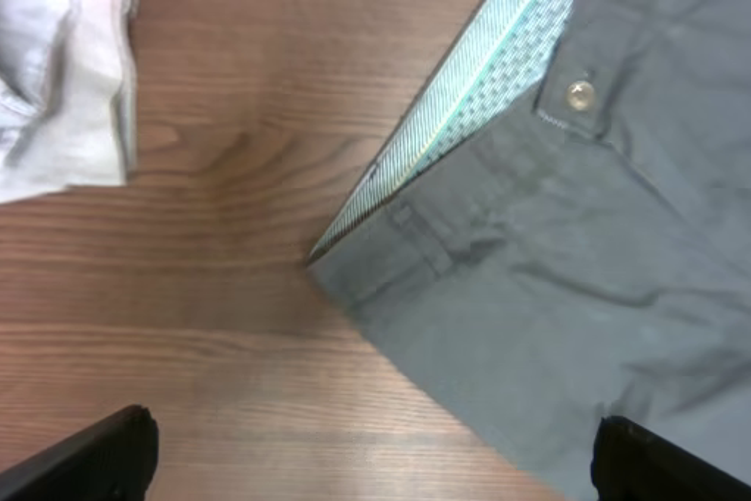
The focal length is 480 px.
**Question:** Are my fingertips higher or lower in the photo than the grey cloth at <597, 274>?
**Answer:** lower

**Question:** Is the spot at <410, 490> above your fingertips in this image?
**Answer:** no

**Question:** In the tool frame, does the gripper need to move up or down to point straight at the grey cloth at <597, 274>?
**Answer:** down

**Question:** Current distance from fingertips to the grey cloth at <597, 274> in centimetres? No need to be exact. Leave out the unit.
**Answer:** 25

